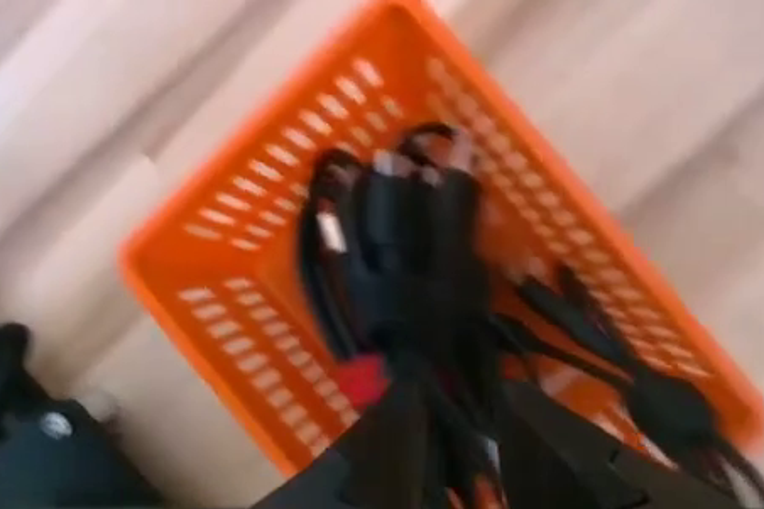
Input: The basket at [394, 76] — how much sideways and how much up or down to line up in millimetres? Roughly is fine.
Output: 16 mm to the left, 65 mm up
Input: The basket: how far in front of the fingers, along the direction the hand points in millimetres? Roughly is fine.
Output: around 82 mm
